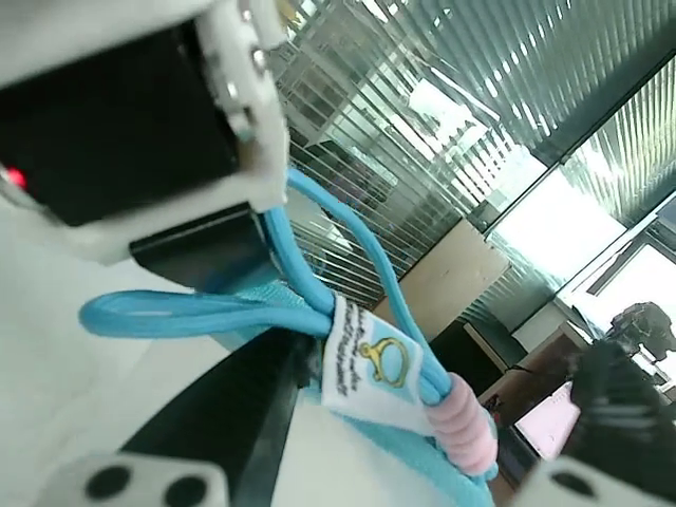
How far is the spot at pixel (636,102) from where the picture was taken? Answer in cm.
About 157 centimeters
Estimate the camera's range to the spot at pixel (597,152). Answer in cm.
About 166 centimeters
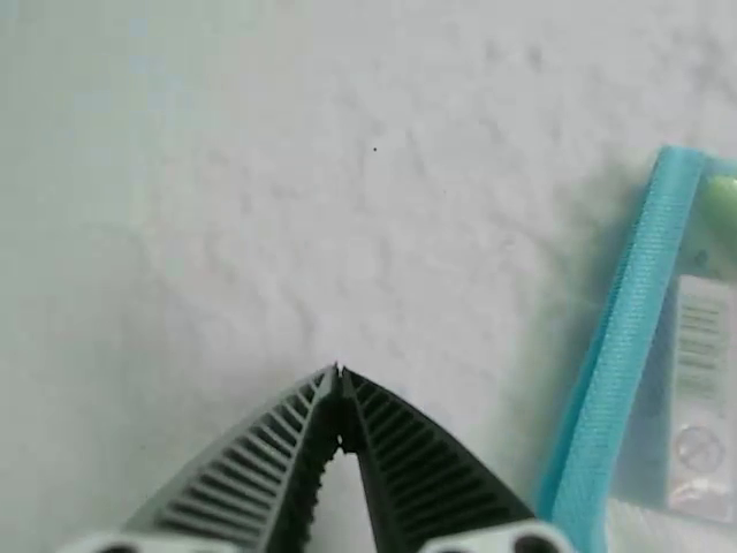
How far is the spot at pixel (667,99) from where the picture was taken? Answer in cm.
About 23 centimeters
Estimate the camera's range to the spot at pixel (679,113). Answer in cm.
About 23 centimeters
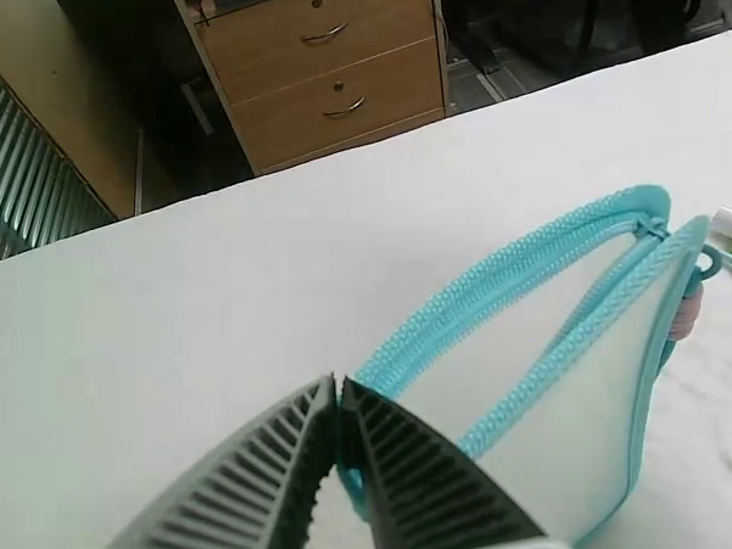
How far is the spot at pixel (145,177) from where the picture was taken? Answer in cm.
About 200 centimeters
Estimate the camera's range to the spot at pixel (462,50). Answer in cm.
About 267 centimeters
